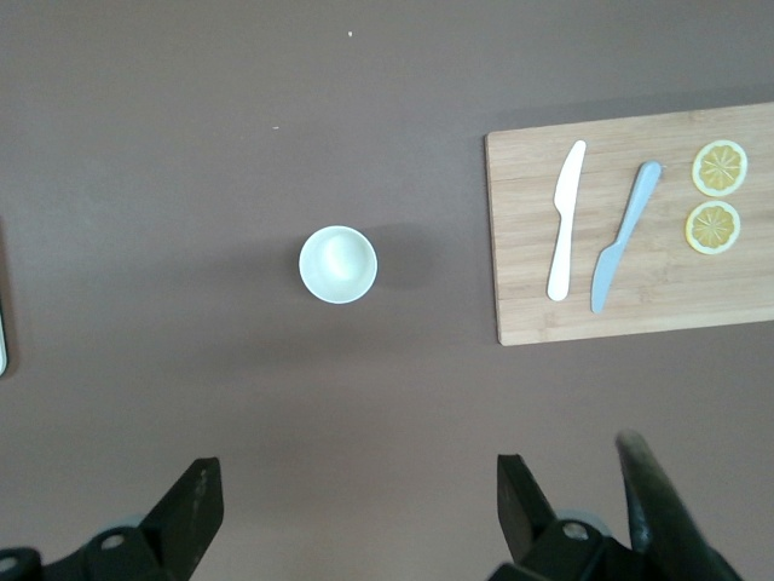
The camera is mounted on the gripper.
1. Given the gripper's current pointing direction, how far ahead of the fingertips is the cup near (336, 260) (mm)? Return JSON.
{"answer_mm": 373}
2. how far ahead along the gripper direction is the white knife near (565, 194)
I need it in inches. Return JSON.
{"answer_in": 14.1}
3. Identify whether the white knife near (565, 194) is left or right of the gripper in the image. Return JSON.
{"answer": "right"}
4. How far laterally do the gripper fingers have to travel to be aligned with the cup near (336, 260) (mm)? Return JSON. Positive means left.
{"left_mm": 45}
